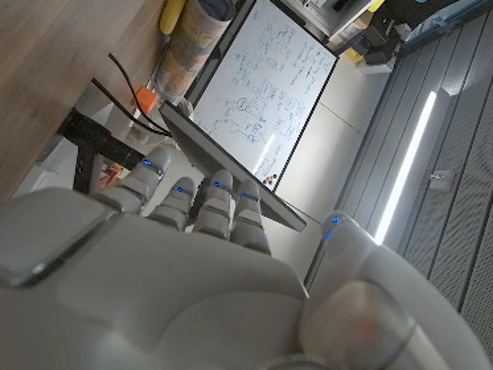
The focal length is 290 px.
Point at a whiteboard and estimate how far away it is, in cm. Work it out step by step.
Position in the image: (255, 103)
Opposite edges: (220, 65), (308, 115)
Size in the image = sqrt((308 - 220)**2 + (115 - 65)**2) = 101 px
True size ~ 73.0 cm
Depth = focal length * true size / size in the image = 290 * 73.0 / 101 = 209.6 cm
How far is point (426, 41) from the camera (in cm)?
253.5
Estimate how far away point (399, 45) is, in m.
2.382
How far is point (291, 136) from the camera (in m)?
2.180
